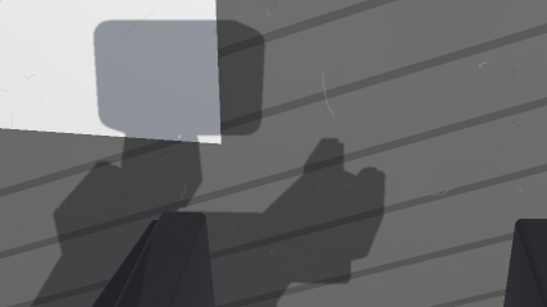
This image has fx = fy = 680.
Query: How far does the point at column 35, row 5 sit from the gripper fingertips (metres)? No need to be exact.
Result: Around 0.15 meters to the point at column 35, row 5.
